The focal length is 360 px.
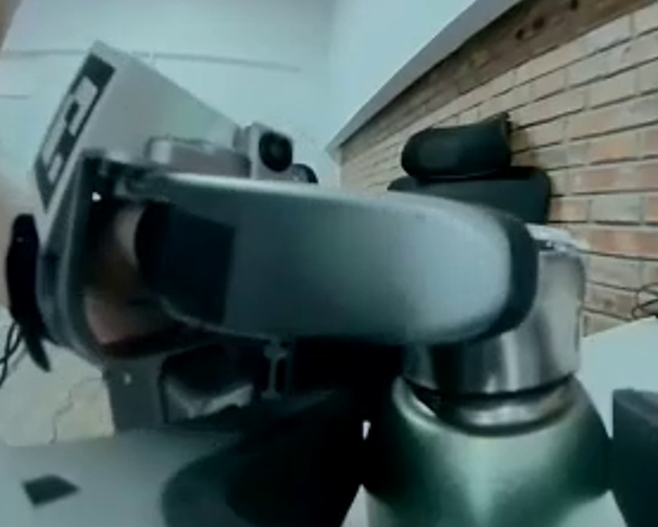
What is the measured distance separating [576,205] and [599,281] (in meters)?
0.164

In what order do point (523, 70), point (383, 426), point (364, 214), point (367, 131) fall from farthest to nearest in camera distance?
point (367, 131) > point (523, 70) > point (383, 426) > point (364, 214)

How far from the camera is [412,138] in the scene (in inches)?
37.88

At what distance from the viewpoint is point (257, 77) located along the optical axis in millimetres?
2963

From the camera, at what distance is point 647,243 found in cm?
42.7

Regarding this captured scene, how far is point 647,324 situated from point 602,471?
0.420m

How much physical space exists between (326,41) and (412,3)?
230.7 cm

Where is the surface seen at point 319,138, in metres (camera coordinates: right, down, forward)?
(-0.121, -1.083, 3.138)

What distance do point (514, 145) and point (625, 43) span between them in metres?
0.380

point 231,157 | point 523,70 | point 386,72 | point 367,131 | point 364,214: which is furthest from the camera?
point 367,131

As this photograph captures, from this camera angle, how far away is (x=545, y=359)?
0.064 metres

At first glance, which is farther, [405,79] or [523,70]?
[405,79]

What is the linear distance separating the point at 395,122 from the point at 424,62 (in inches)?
21.61

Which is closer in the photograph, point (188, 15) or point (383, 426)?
point (383, 426)

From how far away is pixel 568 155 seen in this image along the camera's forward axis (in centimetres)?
59.2

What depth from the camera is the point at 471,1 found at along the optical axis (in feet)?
2.305

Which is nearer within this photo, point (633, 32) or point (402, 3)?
point (633, 32)

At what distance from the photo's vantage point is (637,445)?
0.191 ft

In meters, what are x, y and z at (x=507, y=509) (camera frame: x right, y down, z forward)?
(0.034, 0.056, 0.065)

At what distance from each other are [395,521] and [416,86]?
5.186ft

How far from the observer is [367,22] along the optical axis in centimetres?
172.7

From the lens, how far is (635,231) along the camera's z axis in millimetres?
448

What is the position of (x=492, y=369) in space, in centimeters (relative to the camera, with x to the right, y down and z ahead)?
(3.1, 2.2, 6.6)
